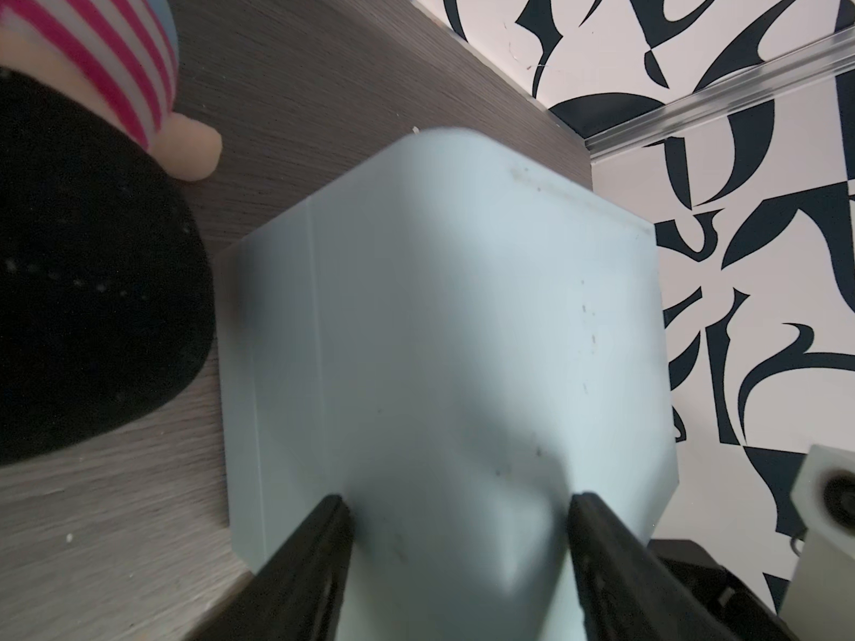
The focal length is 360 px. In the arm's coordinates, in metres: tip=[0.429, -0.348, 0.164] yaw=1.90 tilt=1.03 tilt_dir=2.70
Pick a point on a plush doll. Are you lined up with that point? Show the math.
Plush doll: at (71, 293)
Where the gripper would land if lowered vertically: (451, 516)
Offset right in the picture ≈ -0.075 m
Offset up in the picture ≈ 0.051 m
Picture right, in the arm's axes = (cos(yaw), sin(yaw)) = (cos(1.90), sin(1.90)) = (-0.323, 0.946)
Picture up, in the arm's axes = (-sin(yaw), cos(yaw)) = (-0.946, -0.323)
Move = offset right × picture right + offset up × picture up = -0.075 × (-0.323, 0.946) + 0.051 × (-0.946, -0.323) = (-0.024, -0.087) m
Goal = tip + move = (0.429, -0.348) + (-0.024, -0.087) = (0.405, -0.435) m
Distance to move = √((-0.024)² + (-0.087)²) = 0.090 m
Lined up (within 0.02 m)? 0.090 ≥ 0.02, so no
